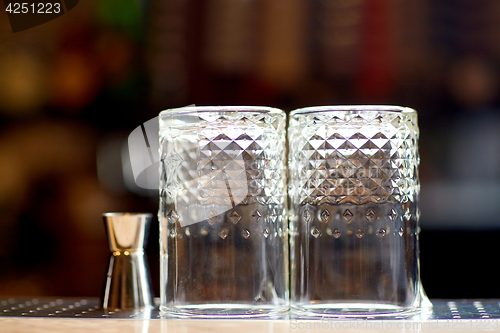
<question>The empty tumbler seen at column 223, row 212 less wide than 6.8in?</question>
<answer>Yes.</answer>
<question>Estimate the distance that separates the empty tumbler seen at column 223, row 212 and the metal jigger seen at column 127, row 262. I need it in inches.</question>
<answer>4.4in.</answer>
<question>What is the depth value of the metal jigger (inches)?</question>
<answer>26.4in.</answer>
